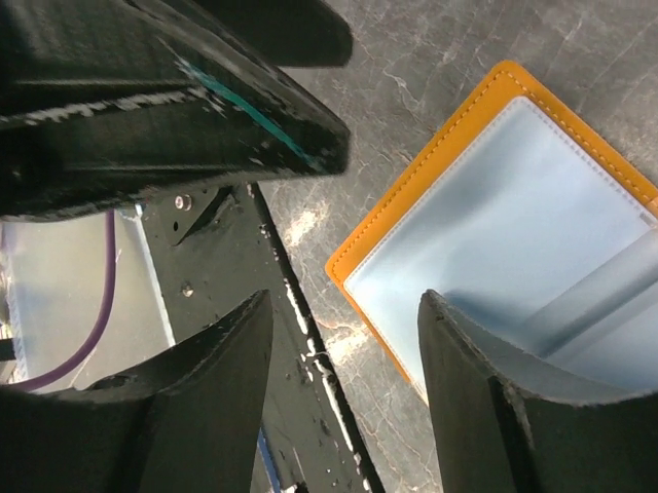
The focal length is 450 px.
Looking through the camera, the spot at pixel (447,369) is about 10.4 centimetres away.
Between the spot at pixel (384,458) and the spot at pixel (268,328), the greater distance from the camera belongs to the spot at pixel (384,458).
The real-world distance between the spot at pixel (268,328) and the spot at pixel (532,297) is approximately 8.2 centimetres.
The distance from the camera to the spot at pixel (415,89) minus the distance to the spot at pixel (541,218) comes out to 4.3 centimetres.
